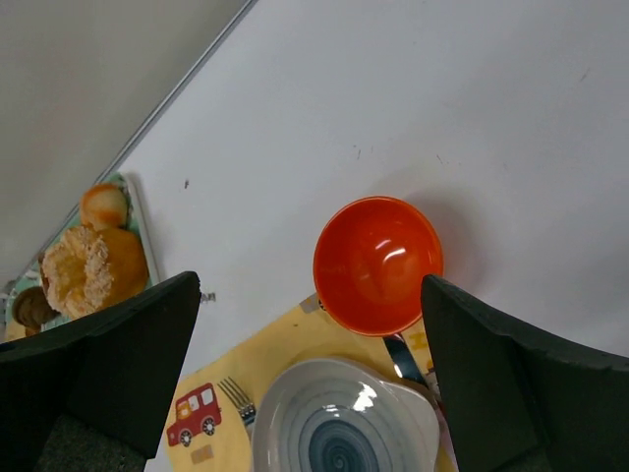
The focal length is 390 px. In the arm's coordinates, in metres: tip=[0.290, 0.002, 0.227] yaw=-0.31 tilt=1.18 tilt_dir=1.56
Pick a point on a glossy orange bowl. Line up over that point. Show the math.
Glossy orange bowl: at (378, 246)
Going straight down, the gripper lands at: (461, 301)
Offset right in the picture ≈ -0.059 m
Offset up in the picture ≈ 0.046 m
Picture right, in the arm's axes = (cos(yaw), sin(yaw)) = (cos(-0.31), sin(-0.31)) = (0.952, -0.305)
Picture up, in the arm's axes = (-sin(yaw), cos(yaw)) = (0.305, 0.952)
Move = offset right × picture right + offset up × picture up = -0.059 × (0.952, -0.305) + 0.046 × (0.305, 0.952) = (-0.042, 0.062) m
Goal = tip + move = (0.290, 0.002) + (-0.042, 0.062) = (0.248, 0.064) m
Length of the move = √((-0.042)² + 0.062²) = 0.075 m
Lined up already (within 0.02 m)? 0.075 ≥ 0.02, so no
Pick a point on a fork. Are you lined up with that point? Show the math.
Fork: at (237, 395)
Going straight down, the gripper lands at: (461, 301)
Offset right in the picture ≈ -0.250 m
Offset up in the picture ≈ -0.101 m
Picture right, in the arm's axes = (cos(yaw), sin(yaw)) = (cos(-0.31), sin(-0.31)) = (0.952, -0.305)
Picture up, in the arm's axes = (-sin(yaw), cos(yaw)) = (0.305, 0.952)
Move = offset right × picture right + offset up × picture up = -0.250 × (0.952, -0.305) + (-0.101) × (0.305, 0.952) = (-0.269, -0.020) m
Goal = tip + move = (0.290, 0.002) + (-0.269, -0.020) = (0.021, -0.018) m
Length of the move = √((-0.269)² + (-0.020)²) = 0.270 m
Lined up (within 0.02 m)? 0.270 ≥ 0.02, so no
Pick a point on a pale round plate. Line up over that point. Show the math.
Pale round plate: at (328, 417)
Going straight down, the gripper lands at: (461, 301)
Offset right in the picture ≈ -0.125 m
Offset up in the picture ≈ -0.105 m
Picture right, in the arm's axes = (cos(yaw), sin(yaw)) = (cos(-0.31), sin(-0.31)) = (0.952, -0.305)
Picture up, in the arm's axes = (-sin(yaw), cos(yaw)) = (0.305, 0.952)
Move = offset right × picture right + offset up × picture up = -0.125 × (0.952, -0.305) + (-0.105) × (0.305, 0.952) = (-0.151, -0.062) m
Goal = tip + move = (0.290, 0.002) + (-0.151, -0.062) = (0.139, -0.060) m
Length of the move = √((-0.151)² + (-0.062)²) = 0.163 m
Lined up already (within 0.02 m)? 0.163 ≥ 0.02, so no
